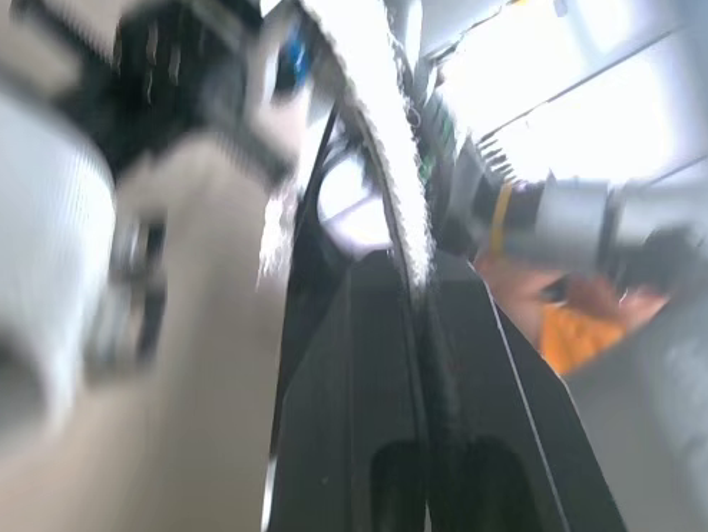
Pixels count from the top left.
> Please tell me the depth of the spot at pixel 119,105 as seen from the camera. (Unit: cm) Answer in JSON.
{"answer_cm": 21}
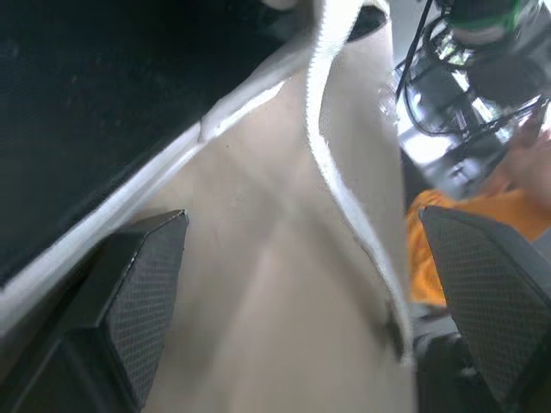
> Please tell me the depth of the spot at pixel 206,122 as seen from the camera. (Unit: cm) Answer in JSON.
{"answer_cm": 11}
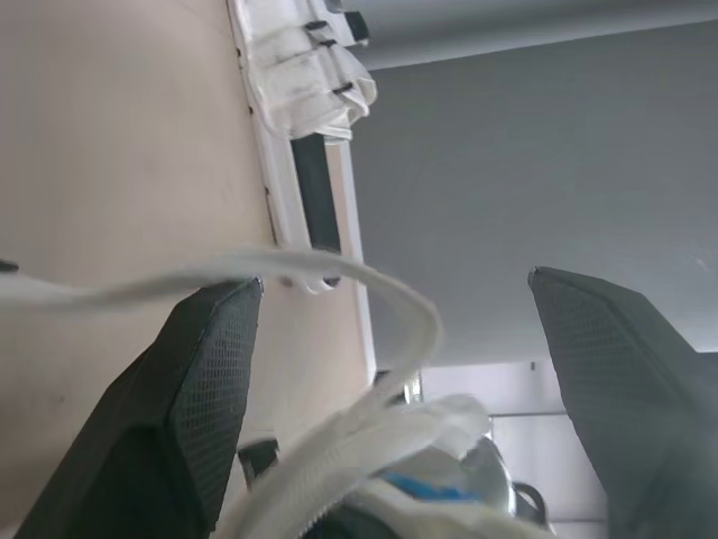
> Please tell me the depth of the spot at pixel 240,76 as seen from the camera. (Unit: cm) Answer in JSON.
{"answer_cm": 26}
